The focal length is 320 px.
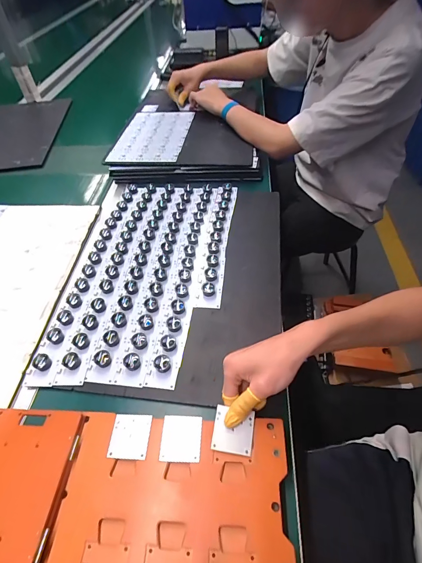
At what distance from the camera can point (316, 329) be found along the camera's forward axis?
1.206 feet

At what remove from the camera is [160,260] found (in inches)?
22.67

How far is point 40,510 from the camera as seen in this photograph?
311mm

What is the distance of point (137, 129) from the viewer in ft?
2.816

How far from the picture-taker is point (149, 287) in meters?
0.543

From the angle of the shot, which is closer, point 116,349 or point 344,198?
point 116,349

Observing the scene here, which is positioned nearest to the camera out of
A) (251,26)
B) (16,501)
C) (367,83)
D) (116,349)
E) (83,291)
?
(16,501)

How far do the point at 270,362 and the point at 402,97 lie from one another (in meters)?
0.668

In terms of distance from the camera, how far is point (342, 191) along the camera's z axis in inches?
35.21

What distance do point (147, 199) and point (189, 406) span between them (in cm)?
45.9

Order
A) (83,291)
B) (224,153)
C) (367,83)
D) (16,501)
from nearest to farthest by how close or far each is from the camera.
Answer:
(16,501)
(83,291)
(367,83)
(224,153)

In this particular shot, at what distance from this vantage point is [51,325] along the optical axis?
1.643 ft

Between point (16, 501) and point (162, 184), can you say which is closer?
point (16, 501)

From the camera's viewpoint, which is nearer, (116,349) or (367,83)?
(116,349)

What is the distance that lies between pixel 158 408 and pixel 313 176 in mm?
769

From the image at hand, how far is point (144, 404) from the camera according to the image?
1.390ft

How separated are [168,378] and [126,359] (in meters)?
0.064

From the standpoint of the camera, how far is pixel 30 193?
0.866 m

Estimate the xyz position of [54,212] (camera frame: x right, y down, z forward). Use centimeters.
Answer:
(-34.2, -15.1, 68.8)

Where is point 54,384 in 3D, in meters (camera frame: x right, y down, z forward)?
(-0.220, 0.145, 0.443)

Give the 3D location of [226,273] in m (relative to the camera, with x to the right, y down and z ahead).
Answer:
(0.027, -0.015, 0.566)

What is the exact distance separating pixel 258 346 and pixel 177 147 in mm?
599

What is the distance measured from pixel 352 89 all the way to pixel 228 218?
1.191 ft
